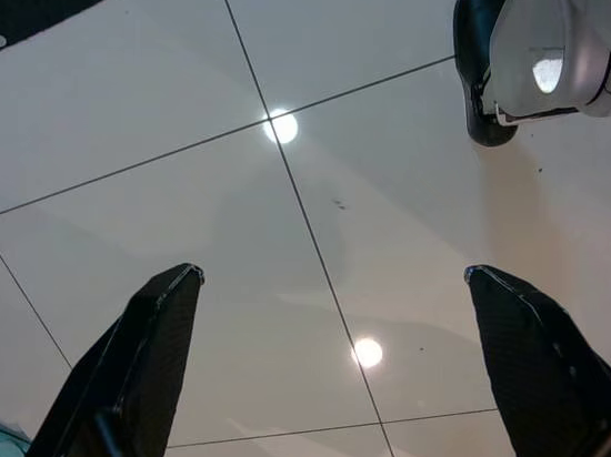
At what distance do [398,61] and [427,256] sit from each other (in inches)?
10.97

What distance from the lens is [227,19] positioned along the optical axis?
581 mm

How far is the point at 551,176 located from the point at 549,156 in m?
0.028

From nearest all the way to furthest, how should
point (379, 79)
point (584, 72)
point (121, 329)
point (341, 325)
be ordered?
point (121, 329) < point (584, 72) < point (379, 79) < point (341, 325)

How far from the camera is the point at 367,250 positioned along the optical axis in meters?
0.680

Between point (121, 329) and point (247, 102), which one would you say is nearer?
point (121, 329)

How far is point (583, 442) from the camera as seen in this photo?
6.9 cm

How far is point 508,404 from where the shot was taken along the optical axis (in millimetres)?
91

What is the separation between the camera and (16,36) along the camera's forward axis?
63.9 centimetres

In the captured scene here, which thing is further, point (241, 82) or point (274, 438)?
point (274, 438)

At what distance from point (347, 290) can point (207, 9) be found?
450 millimetres

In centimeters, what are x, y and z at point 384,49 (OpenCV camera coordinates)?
(10.0, -22.7, 56.6)

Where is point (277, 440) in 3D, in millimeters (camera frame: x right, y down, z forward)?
(-54, 402, 856)

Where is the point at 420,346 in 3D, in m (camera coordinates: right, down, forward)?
(0.186, 0.192, 0.734)

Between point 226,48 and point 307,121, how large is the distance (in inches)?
5.72

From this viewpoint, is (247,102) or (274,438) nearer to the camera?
(247,102)

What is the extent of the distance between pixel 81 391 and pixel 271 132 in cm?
57.6

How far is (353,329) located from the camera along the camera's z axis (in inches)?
29.30

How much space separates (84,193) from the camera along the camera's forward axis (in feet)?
2.384

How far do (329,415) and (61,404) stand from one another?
818 millimetres

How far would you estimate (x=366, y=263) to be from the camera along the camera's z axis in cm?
69.0

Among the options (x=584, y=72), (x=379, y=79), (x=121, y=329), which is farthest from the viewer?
(x=379, y=79)

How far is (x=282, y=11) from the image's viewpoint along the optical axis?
572mm
